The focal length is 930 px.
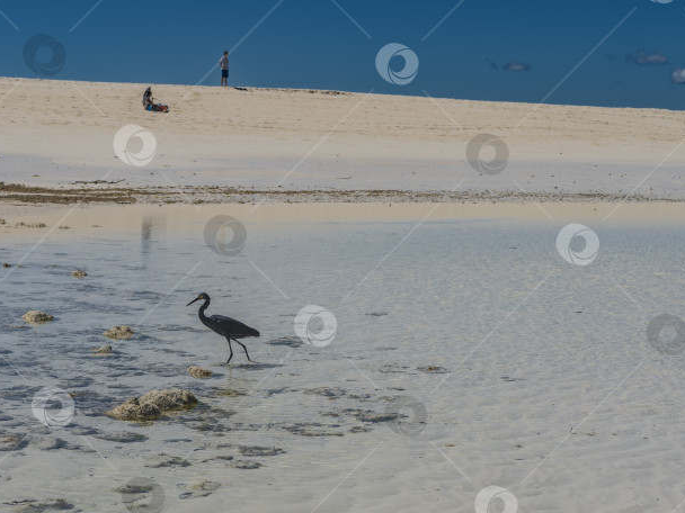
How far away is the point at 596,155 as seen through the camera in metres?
45.3

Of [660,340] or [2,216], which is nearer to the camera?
[660,340]

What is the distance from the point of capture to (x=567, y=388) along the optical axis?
28.7 ft

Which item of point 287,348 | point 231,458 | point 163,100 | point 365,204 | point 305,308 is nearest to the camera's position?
point 231,458

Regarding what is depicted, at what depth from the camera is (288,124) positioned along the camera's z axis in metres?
46.8

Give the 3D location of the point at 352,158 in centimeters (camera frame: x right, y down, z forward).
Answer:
(40, -411, 3886)

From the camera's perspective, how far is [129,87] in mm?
52896

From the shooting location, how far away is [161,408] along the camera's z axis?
7773 millimetres

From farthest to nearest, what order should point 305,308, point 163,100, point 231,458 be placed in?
point 163,100
point 305,308
point 231,458

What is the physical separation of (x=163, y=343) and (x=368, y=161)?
28277mm

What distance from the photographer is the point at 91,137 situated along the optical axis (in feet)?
128

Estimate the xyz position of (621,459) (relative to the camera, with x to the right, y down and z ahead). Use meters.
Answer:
(2.08, 1.52, 6.89)

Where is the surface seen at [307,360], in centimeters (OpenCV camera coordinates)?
(-36, 107, 964)

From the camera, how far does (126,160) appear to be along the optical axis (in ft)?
116

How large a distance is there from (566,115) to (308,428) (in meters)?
53.8

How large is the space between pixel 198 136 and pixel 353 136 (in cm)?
778

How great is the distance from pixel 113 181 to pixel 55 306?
1894 cm

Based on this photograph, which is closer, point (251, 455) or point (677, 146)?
point (251, 455)

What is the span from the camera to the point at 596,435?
7413 mm

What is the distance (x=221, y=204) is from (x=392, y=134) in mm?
21816

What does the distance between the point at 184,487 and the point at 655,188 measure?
32037 millimetres

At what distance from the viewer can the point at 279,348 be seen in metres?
10.2

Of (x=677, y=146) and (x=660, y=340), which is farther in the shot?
(x=677, y=146)
